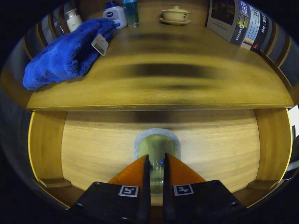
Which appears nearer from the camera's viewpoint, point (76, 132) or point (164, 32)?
point (164, 32)

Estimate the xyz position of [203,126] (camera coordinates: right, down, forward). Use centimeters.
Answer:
(10.2, 3.1, 19.1)

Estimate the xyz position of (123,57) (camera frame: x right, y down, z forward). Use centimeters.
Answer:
(-3.6, -8.4, 13.0)

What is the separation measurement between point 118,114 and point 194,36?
0.772 feet

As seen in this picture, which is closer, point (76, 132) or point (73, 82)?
point (73, 82)

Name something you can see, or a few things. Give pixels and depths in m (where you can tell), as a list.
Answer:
- light wooden drawer [99,149]: 0.192 m
- pale wooden countertop [174,77]: 0.104 m
- small cream pump bottle [73,19]
- clear blue-capped tumbler [130,10]
- plush blue towel [66,55]
- blue cap [111,4]

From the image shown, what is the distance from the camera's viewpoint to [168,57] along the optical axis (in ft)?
0.396

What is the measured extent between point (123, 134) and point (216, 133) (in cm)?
17.9

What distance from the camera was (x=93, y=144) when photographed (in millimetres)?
196

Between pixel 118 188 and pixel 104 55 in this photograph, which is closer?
pixel 118 188

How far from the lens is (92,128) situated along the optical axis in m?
0.211

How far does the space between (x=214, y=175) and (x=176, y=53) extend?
9.51 inches

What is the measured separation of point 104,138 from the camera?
0.201 metres

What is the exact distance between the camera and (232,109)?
8.9cm

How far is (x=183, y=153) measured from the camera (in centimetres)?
17.6

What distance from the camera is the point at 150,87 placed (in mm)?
101

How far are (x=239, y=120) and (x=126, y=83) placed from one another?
23.8 centimetres

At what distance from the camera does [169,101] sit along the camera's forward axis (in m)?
0.093
